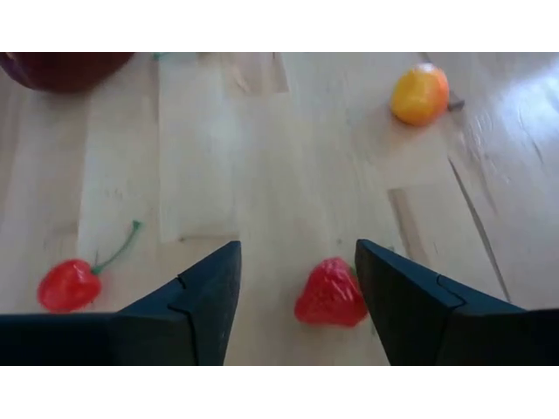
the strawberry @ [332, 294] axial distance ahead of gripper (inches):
0.2
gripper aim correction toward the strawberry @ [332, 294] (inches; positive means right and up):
0.5, -0.9
